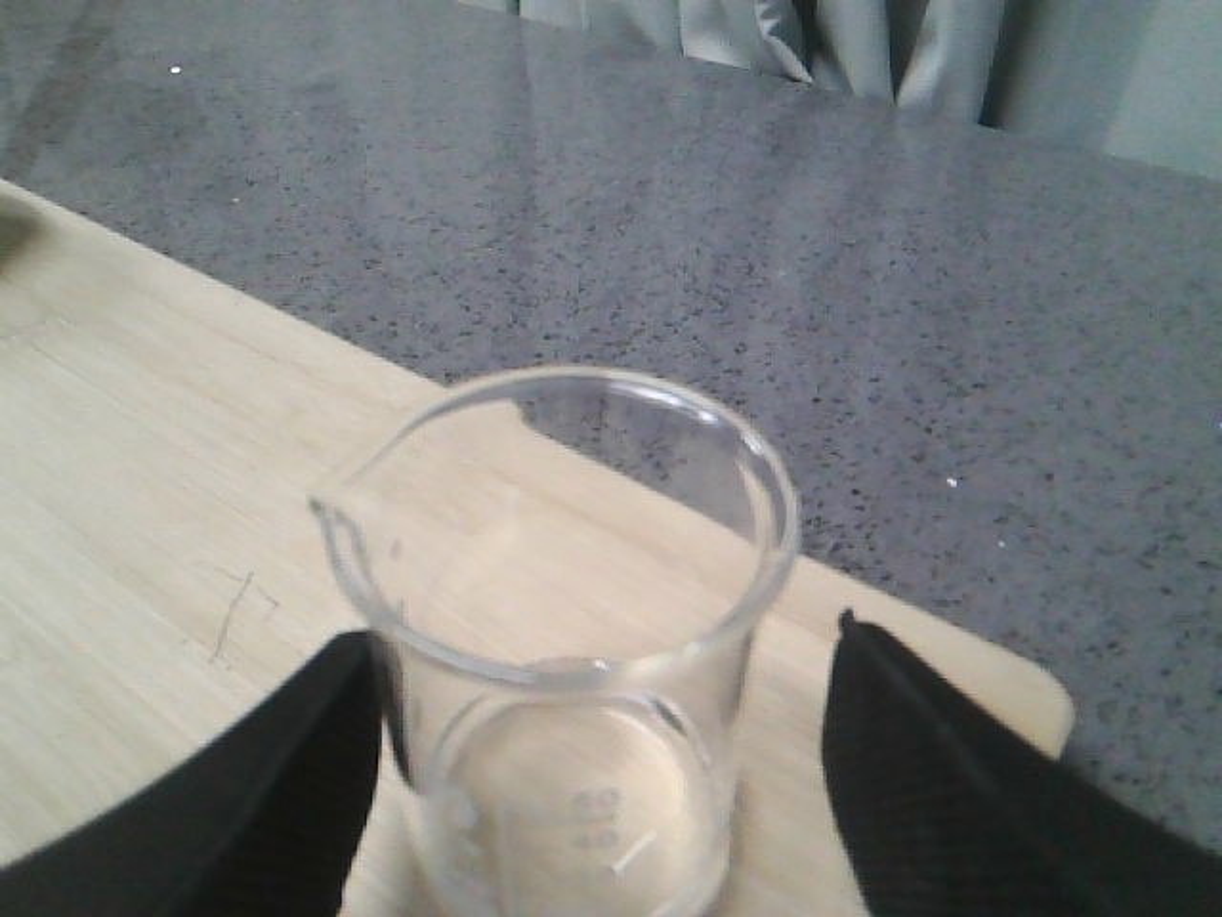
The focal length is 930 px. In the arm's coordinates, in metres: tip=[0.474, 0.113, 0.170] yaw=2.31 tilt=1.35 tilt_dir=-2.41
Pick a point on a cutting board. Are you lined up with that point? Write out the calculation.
Cutting board: at (176, 415)
Going straight down, the gripper lands at: (620, 803)
Error right in the picture ≈ -0.096 m
Error up in the picture ≈ 0.100 m
Picture right, in the arm's axes = (cos(yaw), sin(yaw)) = (cos(2.31), sin(2.31)) = (-0.674, 0.739)
Picture up, in the arm's axes = (-sin(yaw), cos(yaw)) = (-0.739, -0.674)
Move = error right · picture right + error up · picture up = -0.096 · (-0.674, 0.739) + 0.100 · (-0.739, -0.674) = (-0.009, -0.138) m
Goal = tip + move = (0.474, 0.113) + (-0.009, -0.138) = (0.465, -0.025) m
Distance to move = √((-0.009)² + (-0.138)²) = 0.138 m
Lined up (within 0.02 m)? 0.138 ≥ 0.02, so no
